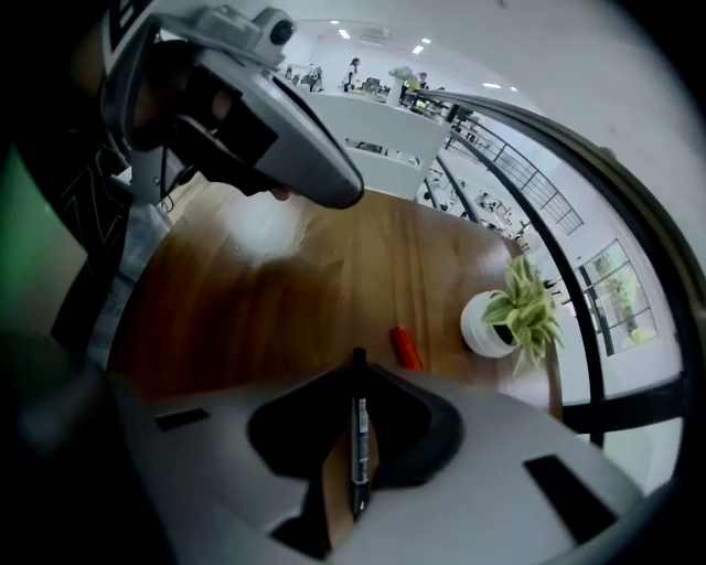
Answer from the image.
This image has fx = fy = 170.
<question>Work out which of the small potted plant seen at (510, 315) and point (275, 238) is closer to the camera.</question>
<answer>the small potted plant seen at (510, 315)</answer>
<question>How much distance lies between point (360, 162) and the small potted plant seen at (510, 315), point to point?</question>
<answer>46 centimetres</answer>
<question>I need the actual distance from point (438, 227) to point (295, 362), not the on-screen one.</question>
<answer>24 centimetres</answer>
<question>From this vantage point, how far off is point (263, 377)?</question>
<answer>10 centimetres</answer>
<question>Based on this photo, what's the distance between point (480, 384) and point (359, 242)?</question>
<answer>20 centimetres</answer>
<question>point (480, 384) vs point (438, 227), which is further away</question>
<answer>point (438, 227)</answer>
